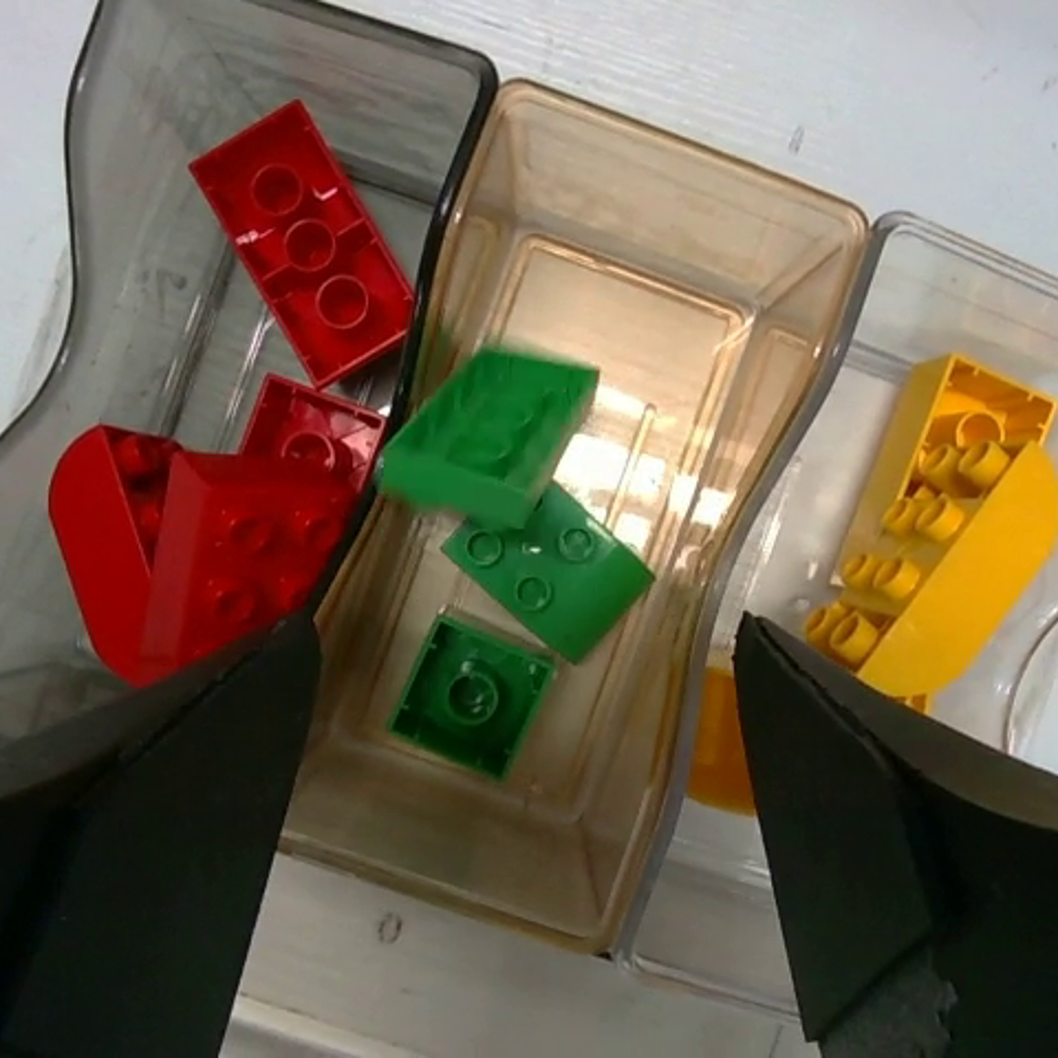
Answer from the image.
Input: Is the green lego @ 474,693 too wide to fit between the fingers when they open to 2 cm? (Y/N)
Output: Y
Input: What displacement of the green brick @ 563,574, in camera-frame left/right, up/down and forward/back, would make it coincide with the green lego @ 474,693?
Output: left by 2.2 cm, down by 2.9 cm, back by 0.0 cm
